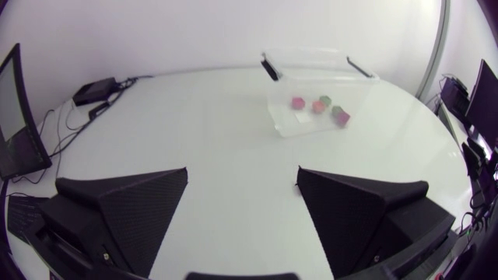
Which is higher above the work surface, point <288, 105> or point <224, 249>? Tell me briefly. It's point <288, 105>.
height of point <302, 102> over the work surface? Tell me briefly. Its height is 11.1 centimeters.
